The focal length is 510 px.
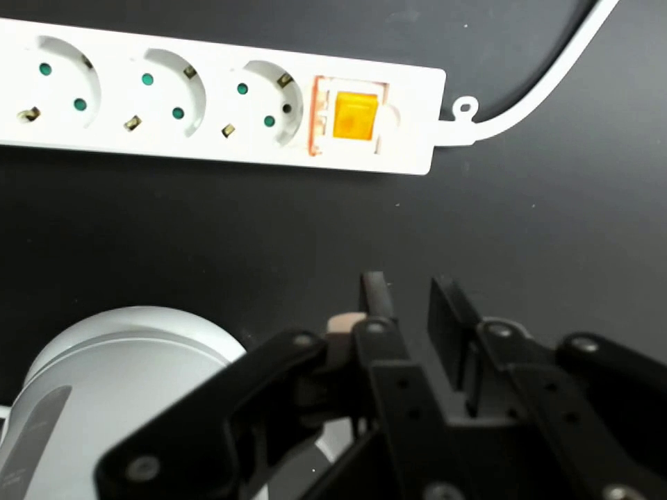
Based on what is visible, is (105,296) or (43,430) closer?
(43,430)

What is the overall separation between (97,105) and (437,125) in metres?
0.160

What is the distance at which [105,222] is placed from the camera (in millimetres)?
262

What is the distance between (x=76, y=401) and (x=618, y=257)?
32.4cm

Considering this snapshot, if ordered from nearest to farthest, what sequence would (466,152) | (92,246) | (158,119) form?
(158,119), (92,246), (466,152)

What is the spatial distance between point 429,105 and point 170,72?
118 millimetres

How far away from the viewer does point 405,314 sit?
0.318 m

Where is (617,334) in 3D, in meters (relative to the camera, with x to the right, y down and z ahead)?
(0.197, 0.059, 0.359)

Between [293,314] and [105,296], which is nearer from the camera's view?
[105,296]

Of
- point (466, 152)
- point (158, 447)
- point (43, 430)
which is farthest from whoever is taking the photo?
point (466, 152)

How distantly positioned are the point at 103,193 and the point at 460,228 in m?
0.199

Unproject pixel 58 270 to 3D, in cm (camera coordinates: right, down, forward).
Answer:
(-14.5, 1.1, 26.5)

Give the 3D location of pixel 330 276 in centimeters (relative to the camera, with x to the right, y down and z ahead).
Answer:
(-0.2, 1.5, 29.8)

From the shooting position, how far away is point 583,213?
0.321m

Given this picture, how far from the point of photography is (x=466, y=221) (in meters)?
0.305

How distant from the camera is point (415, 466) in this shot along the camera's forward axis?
0.074 metres

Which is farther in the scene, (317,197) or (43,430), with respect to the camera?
(317,197)

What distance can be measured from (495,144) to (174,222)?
7.26 inches

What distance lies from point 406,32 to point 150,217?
0.537 ft

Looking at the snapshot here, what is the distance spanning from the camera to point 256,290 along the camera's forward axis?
29.1 centimetres

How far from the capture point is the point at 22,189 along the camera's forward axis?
0.815 feet

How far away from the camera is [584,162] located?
30.9 cm

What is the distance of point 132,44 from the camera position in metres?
0.216
